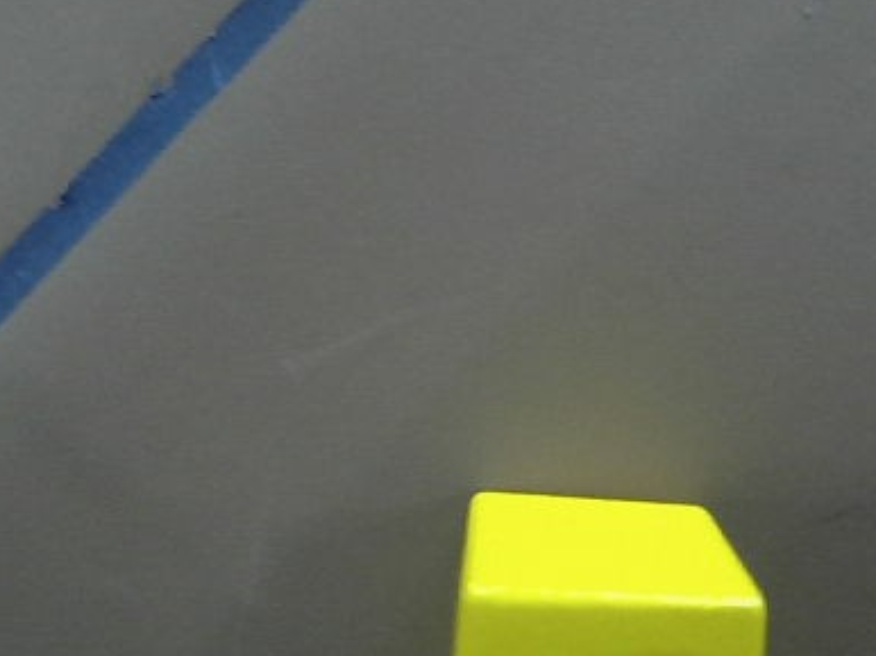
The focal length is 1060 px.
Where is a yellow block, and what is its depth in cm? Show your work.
Pixel: (600, 604)
Opposite edges: (459, 602), (763, 602)
Apparent size = 763 - 459 = 304 px
Physical size ~ 4.9 cm
Depth = focal length * physical size / apparent size = 1060 * 4.9 / 304 = 17.1 cm
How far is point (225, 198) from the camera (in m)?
0.218
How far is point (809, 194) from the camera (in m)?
0.218
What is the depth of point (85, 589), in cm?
21.7
